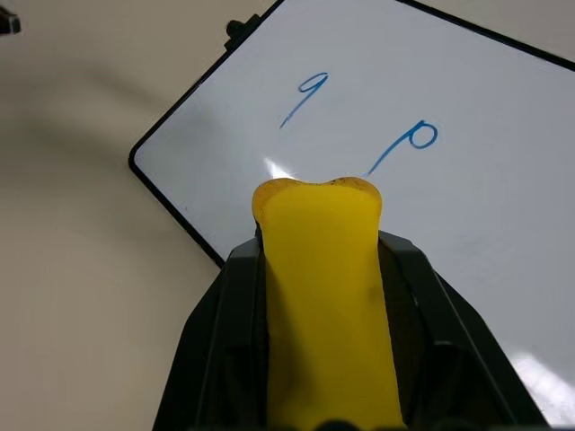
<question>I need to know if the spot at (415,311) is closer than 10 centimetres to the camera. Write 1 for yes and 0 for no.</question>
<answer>1</answer>
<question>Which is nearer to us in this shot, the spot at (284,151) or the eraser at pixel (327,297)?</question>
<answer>the eraser at pixel (327,297)</answer>
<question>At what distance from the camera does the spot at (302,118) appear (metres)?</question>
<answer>0.226 metres</answer>
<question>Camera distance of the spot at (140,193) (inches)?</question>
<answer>9.3 inches</answer>
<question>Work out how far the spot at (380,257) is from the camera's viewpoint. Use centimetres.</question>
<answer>9.1 centimetres</answer>
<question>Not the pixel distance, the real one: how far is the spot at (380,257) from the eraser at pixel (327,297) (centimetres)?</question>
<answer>1.9 centimetres</answer>
